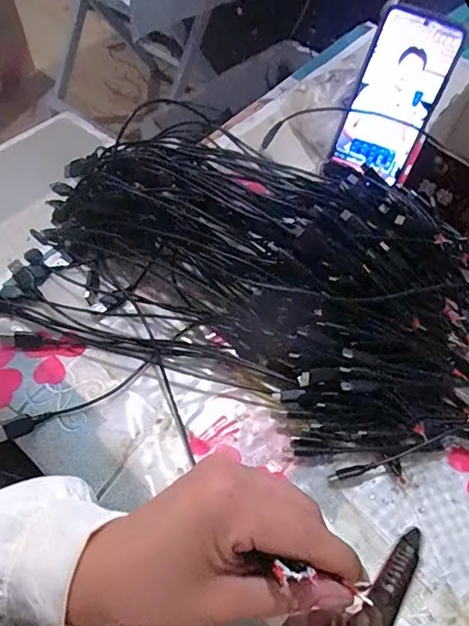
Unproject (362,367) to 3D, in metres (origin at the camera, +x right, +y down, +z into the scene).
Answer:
(0.098, 0.042, 0.370)

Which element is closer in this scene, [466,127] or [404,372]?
[404,372]

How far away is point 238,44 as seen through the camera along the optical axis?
1114mm

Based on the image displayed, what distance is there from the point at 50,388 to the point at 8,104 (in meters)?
1.275

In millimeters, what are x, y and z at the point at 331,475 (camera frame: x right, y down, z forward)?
(74, 123, 368)

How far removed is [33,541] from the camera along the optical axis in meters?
0.241

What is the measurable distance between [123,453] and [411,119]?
393 mm

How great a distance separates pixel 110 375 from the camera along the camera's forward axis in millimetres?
410

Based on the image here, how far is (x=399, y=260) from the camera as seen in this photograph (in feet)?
1.273

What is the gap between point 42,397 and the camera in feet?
1.317

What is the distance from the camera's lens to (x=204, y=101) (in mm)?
1209

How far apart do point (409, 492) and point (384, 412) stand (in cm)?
6.2

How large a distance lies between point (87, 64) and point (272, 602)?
1546 mm

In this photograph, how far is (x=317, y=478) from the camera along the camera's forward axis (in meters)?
0.367

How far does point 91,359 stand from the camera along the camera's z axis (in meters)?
0.422

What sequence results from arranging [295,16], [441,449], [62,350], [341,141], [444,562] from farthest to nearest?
[295,16]
[341,141]
[62,350]
[441,449]
[444,562]

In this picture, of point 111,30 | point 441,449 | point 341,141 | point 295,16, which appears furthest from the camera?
point 111,30

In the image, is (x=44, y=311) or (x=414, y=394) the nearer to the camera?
(x=414, y=394)

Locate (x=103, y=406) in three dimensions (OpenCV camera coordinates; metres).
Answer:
(-0.107, 0.076, 0.398)

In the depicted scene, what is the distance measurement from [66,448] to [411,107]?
1.395 feet

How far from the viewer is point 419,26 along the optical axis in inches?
16.69

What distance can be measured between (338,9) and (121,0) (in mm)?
603
